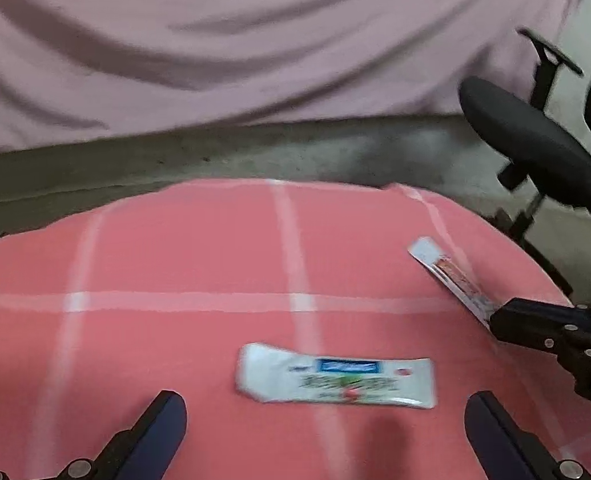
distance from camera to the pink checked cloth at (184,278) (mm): 156
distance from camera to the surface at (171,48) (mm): 679
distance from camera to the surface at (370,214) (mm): 217
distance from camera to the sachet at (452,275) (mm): 191
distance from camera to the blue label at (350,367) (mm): 137
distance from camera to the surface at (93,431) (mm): 95
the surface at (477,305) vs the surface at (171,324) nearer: surface at (171,324)
